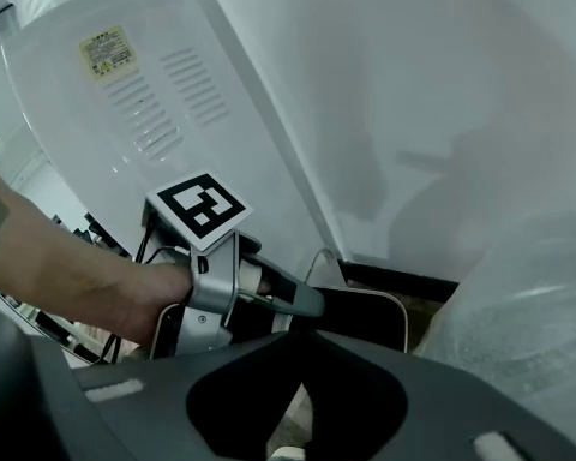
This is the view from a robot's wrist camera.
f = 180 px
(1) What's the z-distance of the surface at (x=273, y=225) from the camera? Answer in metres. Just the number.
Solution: 0.318
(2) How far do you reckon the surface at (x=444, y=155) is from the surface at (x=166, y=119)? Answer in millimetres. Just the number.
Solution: 347
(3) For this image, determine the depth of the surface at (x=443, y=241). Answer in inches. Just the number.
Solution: 10.1
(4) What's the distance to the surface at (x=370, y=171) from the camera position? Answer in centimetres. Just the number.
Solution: 26.5
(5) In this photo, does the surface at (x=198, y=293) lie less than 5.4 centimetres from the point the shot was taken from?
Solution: no
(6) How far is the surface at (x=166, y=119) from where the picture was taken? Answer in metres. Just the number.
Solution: 0.185
